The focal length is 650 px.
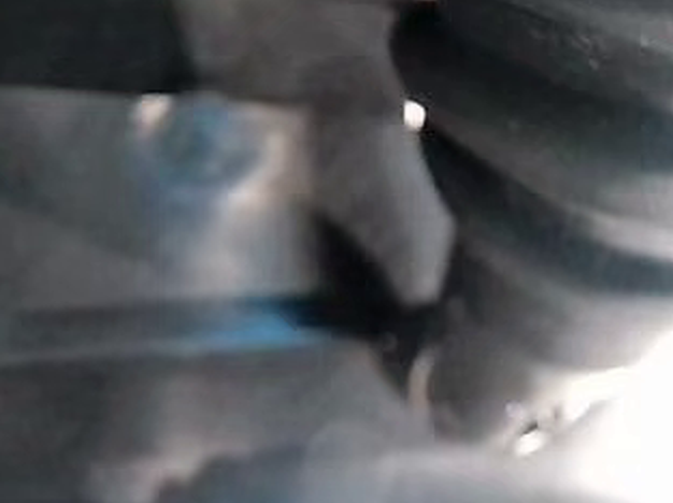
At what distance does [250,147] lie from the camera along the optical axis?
0.09 meters

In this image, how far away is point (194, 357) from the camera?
10.1 centimetres

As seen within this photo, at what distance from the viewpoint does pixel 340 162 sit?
3.85 inches

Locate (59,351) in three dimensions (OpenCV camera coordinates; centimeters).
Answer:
(-4.2, 1.5, 9.2)

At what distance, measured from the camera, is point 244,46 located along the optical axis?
0.08 meters

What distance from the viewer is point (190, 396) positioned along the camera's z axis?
103mm

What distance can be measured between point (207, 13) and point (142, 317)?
0.147 feet

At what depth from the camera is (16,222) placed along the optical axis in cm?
8.5

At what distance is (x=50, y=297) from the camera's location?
0.09 metres

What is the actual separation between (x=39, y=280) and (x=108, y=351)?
0.050 ft

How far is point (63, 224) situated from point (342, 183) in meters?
0.04

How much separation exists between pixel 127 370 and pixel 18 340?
1.7 centimetres

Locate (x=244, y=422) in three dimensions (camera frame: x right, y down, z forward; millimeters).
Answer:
(-15, 29, 107)

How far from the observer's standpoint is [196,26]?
0.08 meters

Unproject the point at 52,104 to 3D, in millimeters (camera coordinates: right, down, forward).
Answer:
(-36, -19, 80)

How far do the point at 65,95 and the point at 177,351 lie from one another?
0.138ft

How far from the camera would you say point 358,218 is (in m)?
0.10
